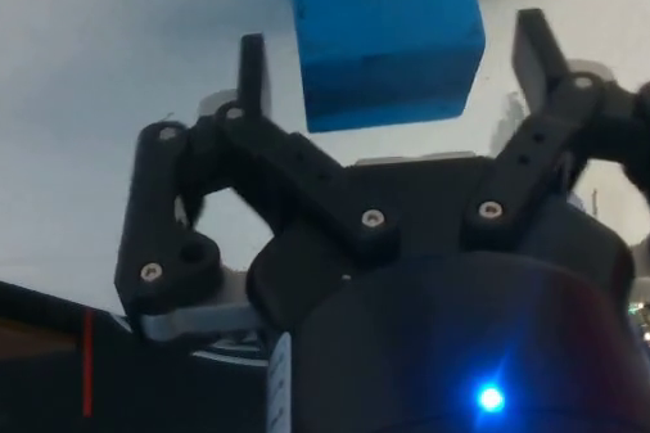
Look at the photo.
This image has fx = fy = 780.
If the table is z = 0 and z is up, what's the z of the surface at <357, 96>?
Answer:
5.0 centimetres
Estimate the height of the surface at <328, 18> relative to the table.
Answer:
3.7 centimetres
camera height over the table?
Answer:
15.2 centimetres
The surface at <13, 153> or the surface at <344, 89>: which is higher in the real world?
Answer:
the surface at <344, 89>
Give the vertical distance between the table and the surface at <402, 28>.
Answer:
4.2 centimetres
